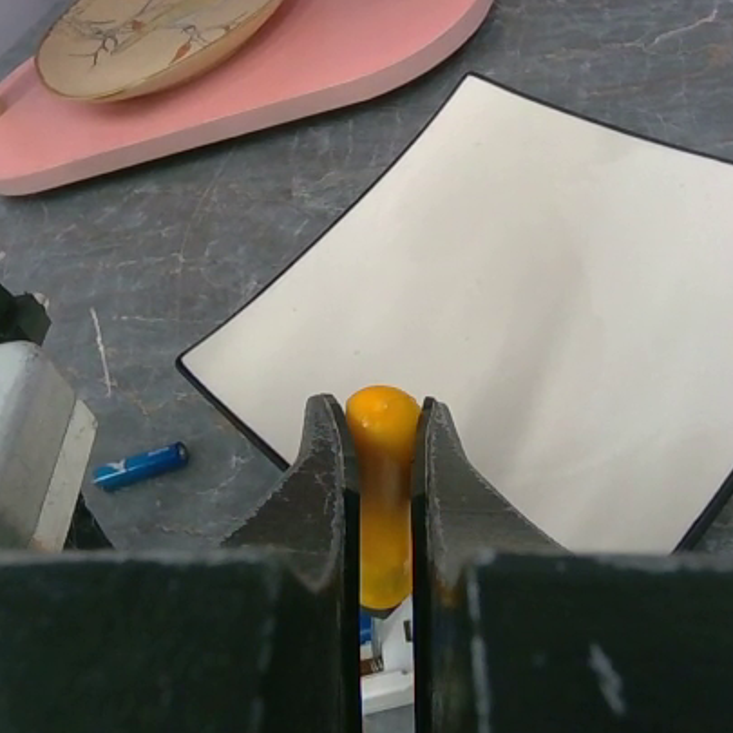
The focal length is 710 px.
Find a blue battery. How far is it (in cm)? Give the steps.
Position in the image: (151, 464)
Endpoints: (94, 482), (187, 453)
Span in the image = √((187 − 94)² + (482 − 453)²) = 97 px
Actual span ≈ 4.4 cm
Depth = focal length × actual span / span in the image = 710 × 4.4 / 97 = 32.2 cm
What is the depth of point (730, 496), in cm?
22.1
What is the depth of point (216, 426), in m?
0.32
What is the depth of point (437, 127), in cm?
36.2
